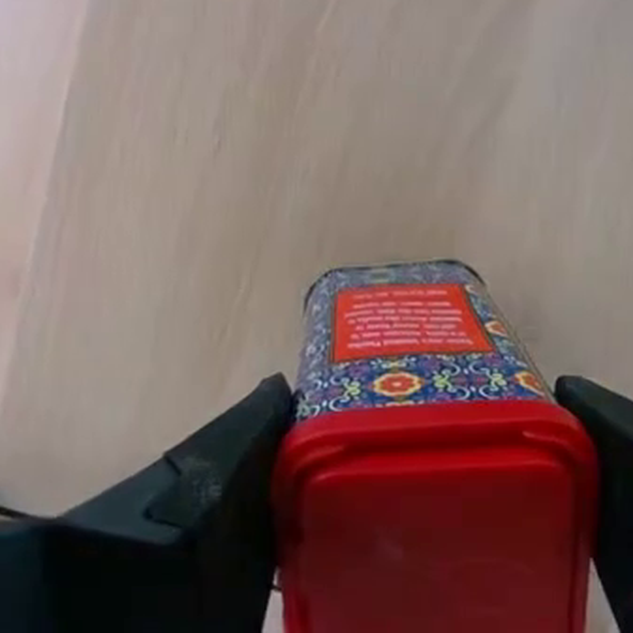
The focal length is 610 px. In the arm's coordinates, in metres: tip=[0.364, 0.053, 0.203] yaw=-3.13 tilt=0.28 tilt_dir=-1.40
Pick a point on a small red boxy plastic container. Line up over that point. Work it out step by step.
Small red boxy plastic container: at (436, 481)
Where the gripper would land: (432, 406)
Gap right in the picture ≈ -0.001 m
Gap up in the picture ≈ -0.002 m
Picture right, in the arm's axes = (cos(yaw), sin(yaw)) = (cos(-3.13), sin(-3.13)) = (-1.000, -0.012)
Picture up, in the arm's axes = (-sin(yaw), cos(yaw)) = (0.012, -1.000)
Move = gap right × picture right + gap up × picture up = -0.001 × (-1.000, -0.012) + (-0.002) × (0.012, -1.000) = (0.001, 0.002) m
Goal = tip + move = (0.364, 0.053) + (0.001, 0.002) = (0.365, 0.055) m
Distance to move = √(0.001² + 0.002²) = 0.002 m
Lined up before the move (within 0.02 m)? 0.002 < 0.02, so yes
